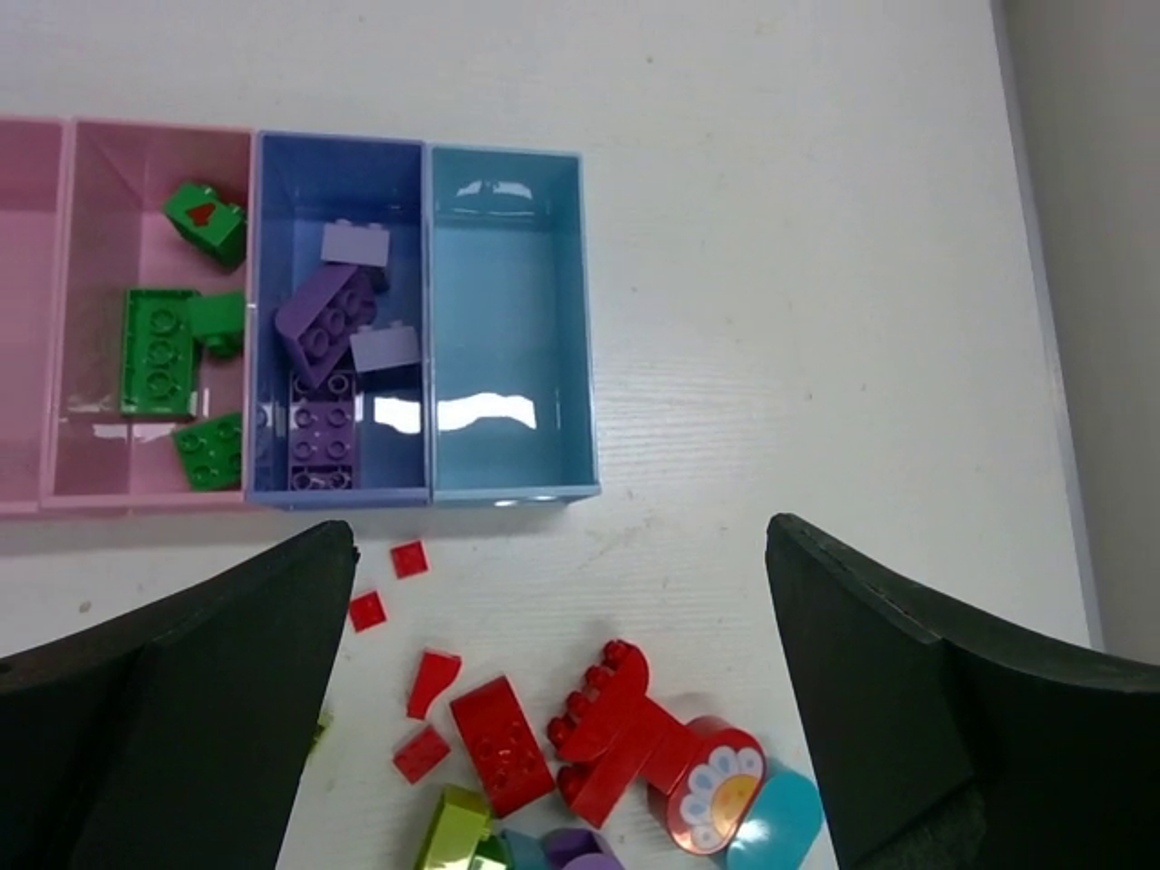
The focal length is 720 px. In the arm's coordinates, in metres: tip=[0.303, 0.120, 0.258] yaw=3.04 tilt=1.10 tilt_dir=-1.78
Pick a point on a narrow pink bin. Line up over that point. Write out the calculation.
Narrow pink bin: at (98, 200)
Going straight down, the gripper lands at: (490, 572)
Offset right in the image ≈ -0.183 m
Offset up in the image ≈ 0.163 m
Image right, in the arm's axes = (cos(yaw), sin(yaw)) = (cos(3.04), sin(3.04)) = (-0.995, 0.101)
Image up, in the arm's axes = (-sin(yaw), cos(yaw)) = (-0.101, -0.995)
Move = offset right * image right + offset up * image up = -0.183 * (-0.995, 0.101) + 0.163 * (-0.101, -0.995) = (0.166, -0.181) m
Goal = tip + move = (0.303, 0.120) + (0.166, -0.181) = (0.469, -0.061) m
Distance to move = sqrt(0.166^2 + (-0.181)^2) = 0.246 m
Lined up before moving (within 0.02 m)? 0.246 >= 0.02, so no
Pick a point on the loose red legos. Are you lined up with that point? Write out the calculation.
Loose red legos: at (628, 725)
Going straight down, the gripper lands at: (490, 572)
Offset right in the image ≈ 0.066 m
Offset up in the image ≈ -0.076 m
Image right, in the arm's axes = (cos(yaw), sin(yaw)) = (cos(3.04), sin(3.04)) = (-0.995, 0.101)
Image up, in the arm's axes = (-sin(yaw), cos(yaw)) = (-0.101, -0.995)
Move = offset right * image right + offset up * image up = 0.066 * (-0.995, 0.101) + (-0.076) * (-0.101, -0.995) = (-0.058, 0.082) m
Goal = tip + move = (0.303, 0.120) + (-0.058, 0.082) = (0.245, 0.202) m
Distance to move = sqrt((-0.058)^2 + 0.082^2) = 0.100 m
Lined up (within 0.02 m)? 0.100 >= 0.02, so no
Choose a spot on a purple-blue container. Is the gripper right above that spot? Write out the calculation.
Purple-blue container: at (343, 173)
Going straight down, the gripper lands at: (490, 572)
Offset right in the image ≈ -0.078 m
Offset up in the image ≈ 0.191 m
Image right, in the arm's axes = (cos(yaw), sin(yaw)) = (cos(3.04), sin(3.04)) = (-0.995, 0.101)
Image up, in the arm's axes = (-sin(yaw), cos(yaw)) = (-0.101, -0.995)
Move = offset right * image right + offset up * image up = -0.078 * (-0.995, 0.101) + 0.191 * (-0.101, -0.995) = (0.058, -0.198) m
Goal = tip + move = (0.303, 0.120) + (0.058, -0.198) = (0.361, -0.078) m
Distance to move = sqrt(0.058^2 + (-0.198)^2) = 0.206 m
Lined up (within 0.02 m)? 0.206 >= 0.02, so no
